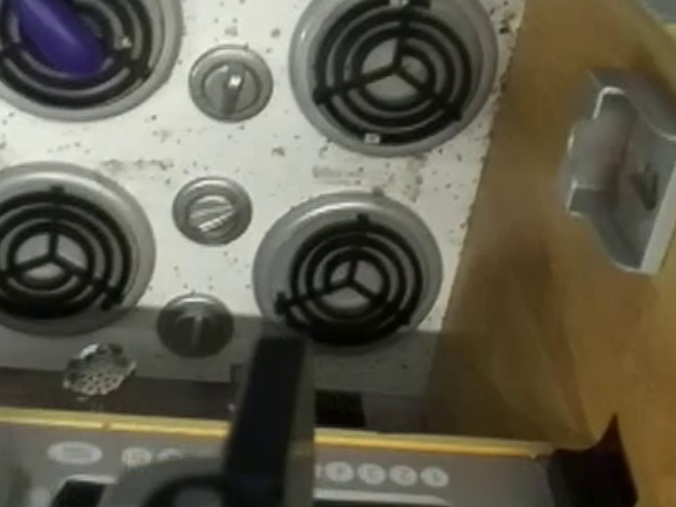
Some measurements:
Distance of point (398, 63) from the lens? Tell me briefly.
Point (398, 63) has a depth from the camera of 75.4 cm.

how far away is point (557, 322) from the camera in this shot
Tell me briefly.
Point (557, 322) lies at roughly 64.4 cm from the camera.

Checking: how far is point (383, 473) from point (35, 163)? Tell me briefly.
The distance of point (383, 473) from point (35, 163) is about 31.9 cm.

